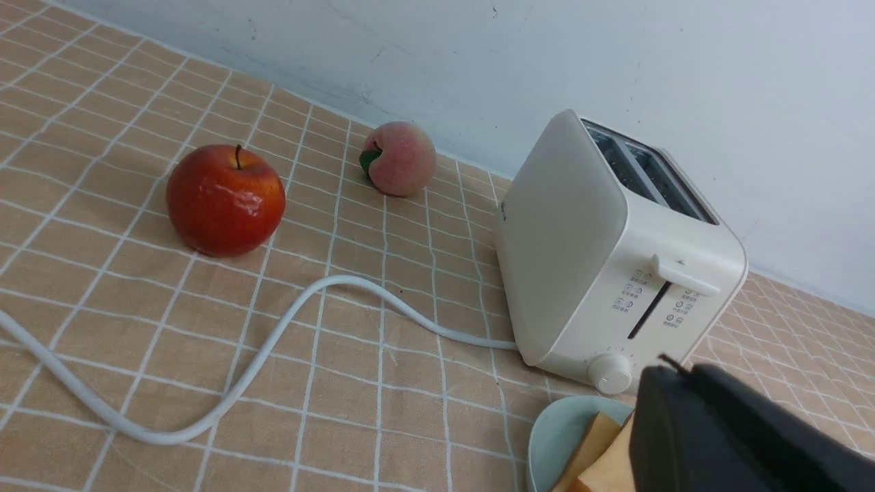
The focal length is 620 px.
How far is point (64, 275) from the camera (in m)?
0.375
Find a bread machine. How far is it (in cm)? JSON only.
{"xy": [601, 273], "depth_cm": 41.8}
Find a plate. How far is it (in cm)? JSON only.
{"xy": [557, 433], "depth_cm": 44.3}
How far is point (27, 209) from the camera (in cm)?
39.8
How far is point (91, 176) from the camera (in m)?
0.448
